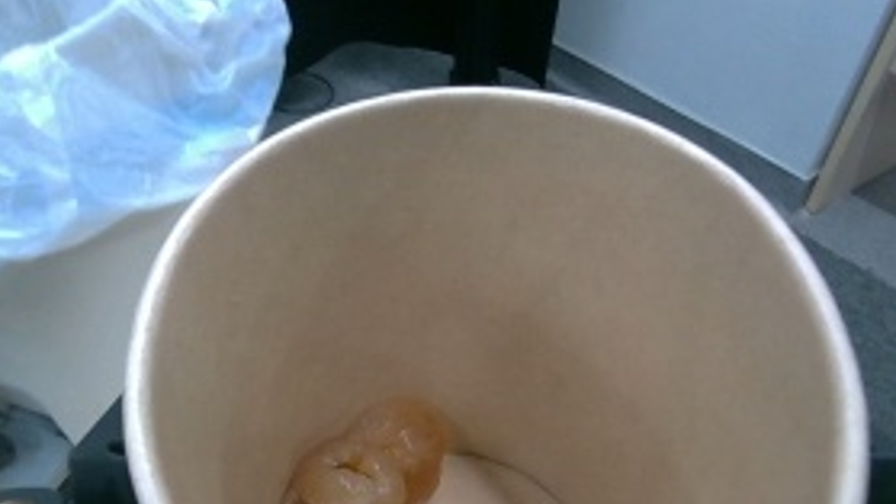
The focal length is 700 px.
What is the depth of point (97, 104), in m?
0.266
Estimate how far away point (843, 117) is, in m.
1.345
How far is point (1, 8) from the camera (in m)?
0.380
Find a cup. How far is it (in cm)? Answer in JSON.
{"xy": [486, 252], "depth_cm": 11.3}
